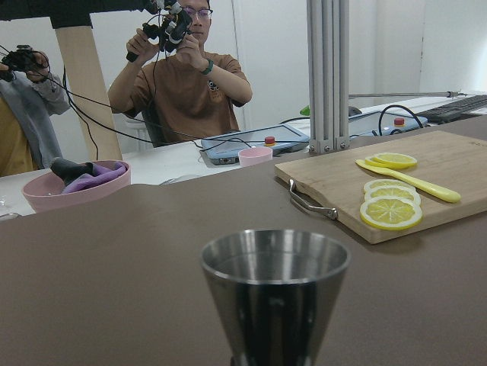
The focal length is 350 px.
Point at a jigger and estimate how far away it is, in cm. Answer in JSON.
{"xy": [253, 267], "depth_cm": 21.3}
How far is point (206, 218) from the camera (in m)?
0.442
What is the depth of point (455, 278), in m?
0.292
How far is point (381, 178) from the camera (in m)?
0.456
